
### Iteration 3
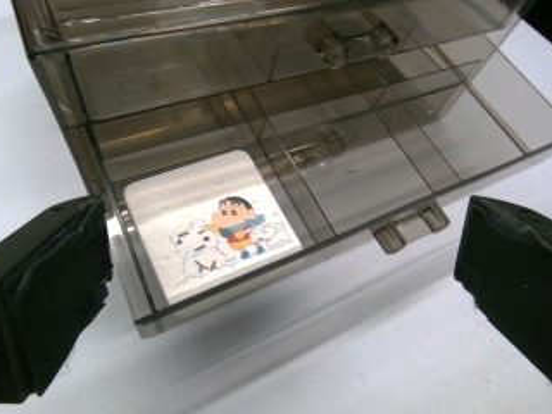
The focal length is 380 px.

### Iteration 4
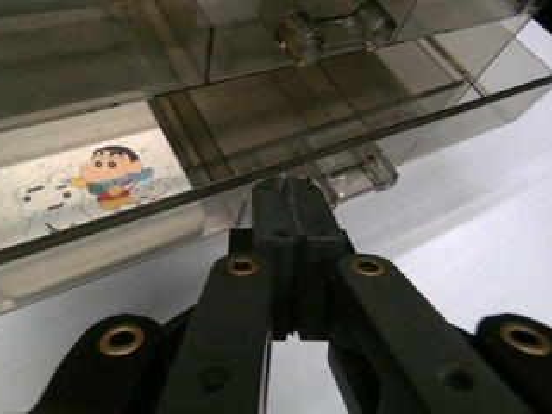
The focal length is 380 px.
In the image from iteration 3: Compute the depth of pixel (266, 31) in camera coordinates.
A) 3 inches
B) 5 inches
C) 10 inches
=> B
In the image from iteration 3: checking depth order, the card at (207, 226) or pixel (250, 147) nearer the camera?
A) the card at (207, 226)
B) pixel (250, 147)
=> A
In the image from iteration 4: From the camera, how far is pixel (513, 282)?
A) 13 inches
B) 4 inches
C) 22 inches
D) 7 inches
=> D
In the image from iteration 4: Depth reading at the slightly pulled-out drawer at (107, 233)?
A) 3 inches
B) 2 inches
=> A
